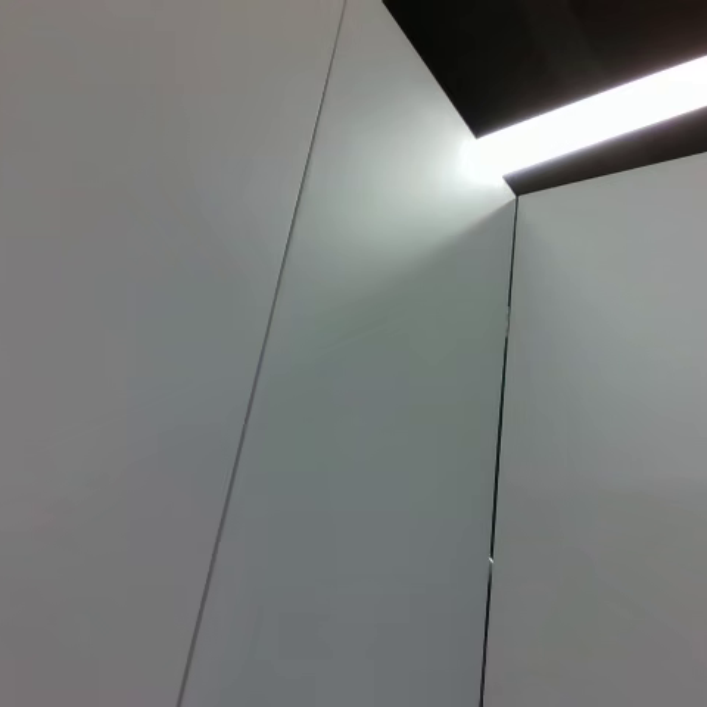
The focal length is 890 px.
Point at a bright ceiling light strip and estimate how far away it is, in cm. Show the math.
Location: (609, 105)
Opposite edges: (628, 83), (643, 128)
Span in pixels = √((643 − 628)² + (128 − 83)²) = 47 px
Actual span ≈ 16.2 cm
Depth = focal length × actual span / span in pixels = 890 × 16.2 / 47 = 306.8 cm
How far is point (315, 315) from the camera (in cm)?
78.3
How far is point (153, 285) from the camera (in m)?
0.62
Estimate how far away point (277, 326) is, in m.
0.73
